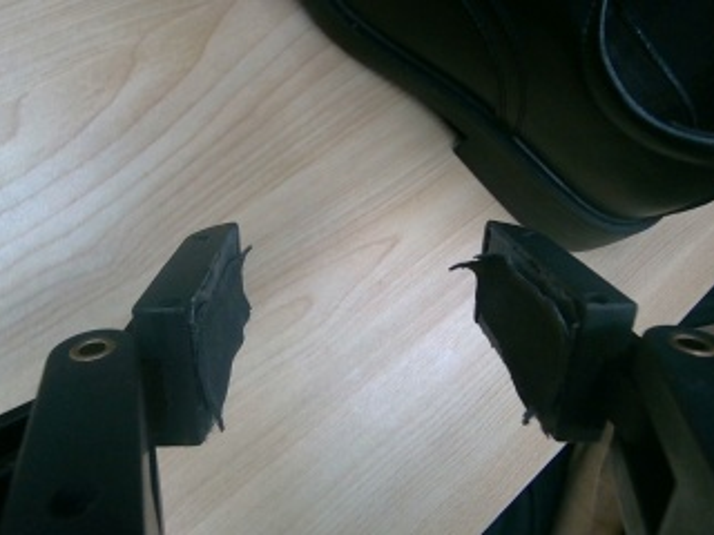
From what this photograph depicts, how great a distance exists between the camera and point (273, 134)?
211mm

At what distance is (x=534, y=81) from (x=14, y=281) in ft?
0.674

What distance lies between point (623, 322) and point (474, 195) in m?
0.167

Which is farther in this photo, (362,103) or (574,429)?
(362,103)

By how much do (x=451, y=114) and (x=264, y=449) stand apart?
6.48 inches

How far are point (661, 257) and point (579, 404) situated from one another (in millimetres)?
226

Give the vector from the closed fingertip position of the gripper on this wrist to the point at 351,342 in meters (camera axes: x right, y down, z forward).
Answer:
(-0.001, 0.037, 0.100)

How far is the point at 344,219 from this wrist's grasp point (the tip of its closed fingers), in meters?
0.109

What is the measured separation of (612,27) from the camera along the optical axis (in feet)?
0.547

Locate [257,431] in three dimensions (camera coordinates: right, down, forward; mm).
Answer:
(-40, 65, 191)

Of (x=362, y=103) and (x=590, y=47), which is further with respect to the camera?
(x=362, y=103)

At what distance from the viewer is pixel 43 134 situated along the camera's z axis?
0.182 m

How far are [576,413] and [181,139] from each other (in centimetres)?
17.8

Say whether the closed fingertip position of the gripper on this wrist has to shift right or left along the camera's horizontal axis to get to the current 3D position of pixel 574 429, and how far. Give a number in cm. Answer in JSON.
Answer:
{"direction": "right", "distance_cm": 3.9}

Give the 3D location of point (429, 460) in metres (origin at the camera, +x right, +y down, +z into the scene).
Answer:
(0.031, 0.084, 0.211)

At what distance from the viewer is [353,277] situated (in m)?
0.213

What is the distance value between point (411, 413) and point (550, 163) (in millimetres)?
119

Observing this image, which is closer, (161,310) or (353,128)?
(161,310)

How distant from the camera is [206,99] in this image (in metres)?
0.204

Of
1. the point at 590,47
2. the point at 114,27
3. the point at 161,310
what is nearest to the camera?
the point at 161,310

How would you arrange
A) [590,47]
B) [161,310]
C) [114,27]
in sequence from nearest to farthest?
[161,310] → [590,47] → [114,27]

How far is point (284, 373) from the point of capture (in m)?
0.197

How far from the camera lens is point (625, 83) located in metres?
0.164

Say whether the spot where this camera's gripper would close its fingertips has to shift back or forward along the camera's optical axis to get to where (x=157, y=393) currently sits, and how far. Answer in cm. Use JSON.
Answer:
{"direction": "back", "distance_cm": 3.0}

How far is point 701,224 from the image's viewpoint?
11.07 inches

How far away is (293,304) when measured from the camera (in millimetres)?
203

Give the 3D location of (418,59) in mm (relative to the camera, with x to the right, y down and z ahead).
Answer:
(26, -90, 209)
